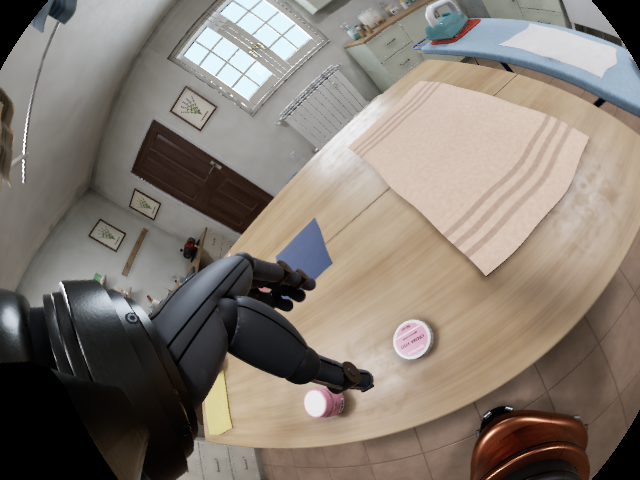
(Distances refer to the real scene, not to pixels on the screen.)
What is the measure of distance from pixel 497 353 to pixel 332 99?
243.9cm

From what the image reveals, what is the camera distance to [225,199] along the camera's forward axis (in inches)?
103.87

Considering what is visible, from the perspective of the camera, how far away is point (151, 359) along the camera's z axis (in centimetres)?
3.3

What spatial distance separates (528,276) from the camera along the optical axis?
0.186 metres

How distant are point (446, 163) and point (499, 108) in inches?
7.72

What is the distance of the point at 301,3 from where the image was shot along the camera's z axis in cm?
122.3

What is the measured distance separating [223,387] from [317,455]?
1.107 meters

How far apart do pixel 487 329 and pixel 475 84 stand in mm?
559

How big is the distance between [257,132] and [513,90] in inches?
93.39

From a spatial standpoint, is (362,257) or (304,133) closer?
(362,257)

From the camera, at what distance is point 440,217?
316 mm

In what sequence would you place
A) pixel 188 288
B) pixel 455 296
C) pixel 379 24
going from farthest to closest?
pixel 379 24, pixel 455 296, pixel 188 288

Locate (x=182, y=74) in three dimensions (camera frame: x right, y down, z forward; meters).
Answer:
(-1.417, -1.705, 1.470)

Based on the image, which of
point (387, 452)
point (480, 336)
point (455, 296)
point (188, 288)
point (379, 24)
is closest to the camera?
point (188, 288)

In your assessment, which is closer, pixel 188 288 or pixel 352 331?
pixel 188 288

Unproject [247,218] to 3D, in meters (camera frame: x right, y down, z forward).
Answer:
(-1.010, -0.300, 2.920)

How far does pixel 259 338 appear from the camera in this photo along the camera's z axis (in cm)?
7.1

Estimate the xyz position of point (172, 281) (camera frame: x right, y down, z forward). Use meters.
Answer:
(-1.875, 0.527, 2.304)

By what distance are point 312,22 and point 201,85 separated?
4.315 feet

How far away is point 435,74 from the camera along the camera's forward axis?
47.5cm

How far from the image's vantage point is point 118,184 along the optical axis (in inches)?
77.34

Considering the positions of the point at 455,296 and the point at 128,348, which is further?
the point at 455,296

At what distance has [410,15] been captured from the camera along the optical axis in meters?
1.110
